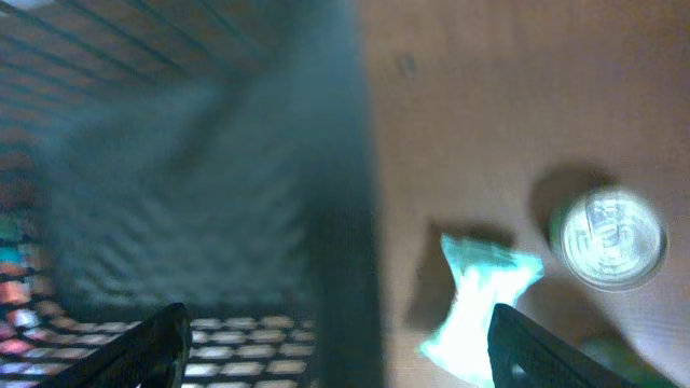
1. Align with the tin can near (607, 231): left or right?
Relative to the end effector, the tin can near (607, 231) falls on the right.
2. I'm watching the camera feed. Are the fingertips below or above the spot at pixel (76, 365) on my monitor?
The fingertips appear above the spot at pixel (76, 365) in the photo.
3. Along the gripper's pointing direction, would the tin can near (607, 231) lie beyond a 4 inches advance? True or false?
true
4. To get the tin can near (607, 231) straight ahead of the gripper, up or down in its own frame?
For pointing at the tin can near (607, 231), the required vertical shift in the tool frame is down.
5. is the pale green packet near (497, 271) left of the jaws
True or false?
false
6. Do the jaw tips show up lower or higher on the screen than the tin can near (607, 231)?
The jaw tips are lower in the 2D image.
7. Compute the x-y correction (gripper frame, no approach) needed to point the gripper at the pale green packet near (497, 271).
To line the gripper up with the pale green packet near (497, 271) in its own frame, it should move 12.5 centimeters to the right and 10.3 centimeters down.
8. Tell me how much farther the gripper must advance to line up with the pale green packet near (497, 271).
Projected onto the approach axis, the distance from the fingertips to the pale green packet near (497, 271) comes to 15.9 centimeters.
